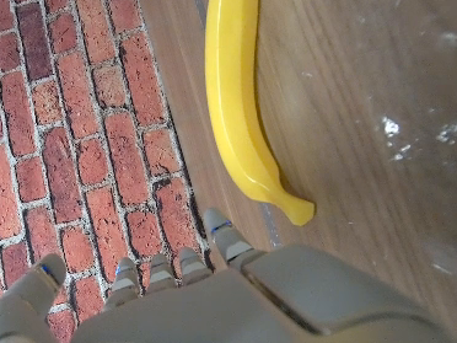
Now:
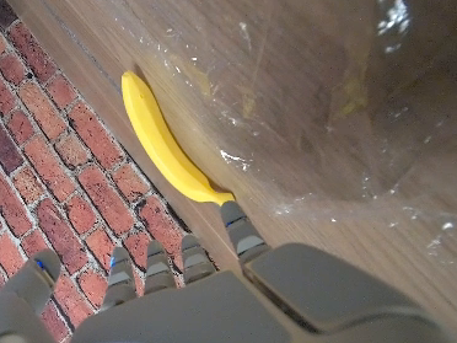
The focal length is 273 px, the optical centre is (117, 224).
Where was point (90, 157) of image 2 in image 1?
[127, 103]
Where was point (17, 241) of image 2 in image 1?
[13, 160]
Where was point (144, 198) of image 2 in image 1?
[169, 177]
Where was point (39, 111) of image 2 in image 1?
[91, 24]
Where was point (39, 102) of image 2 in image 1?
[95, 13]
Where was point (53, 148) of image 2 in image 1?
[90, 73]
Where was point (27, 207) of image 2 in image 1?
[37, 127]
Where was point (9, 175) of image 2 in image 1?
[30, 82]
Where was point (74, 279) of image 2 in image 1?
[58, 230]
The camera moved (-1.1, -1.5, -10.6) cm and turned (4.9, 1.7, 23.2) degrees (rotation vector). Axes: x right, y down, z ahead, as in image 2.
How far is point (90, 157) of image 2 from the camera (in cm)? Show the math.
Match in image 1: (127, 103)
Lens distortion: small, but non-square pixels can throw off triangulation
Depth ≈ 68.4 cm
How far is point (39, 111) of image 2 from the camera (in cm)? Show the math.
Match in image 1: (91, 24)
Lens distortion: small, but non-square pixels can throw off triangulation
Depth ≈ 72.0 cm
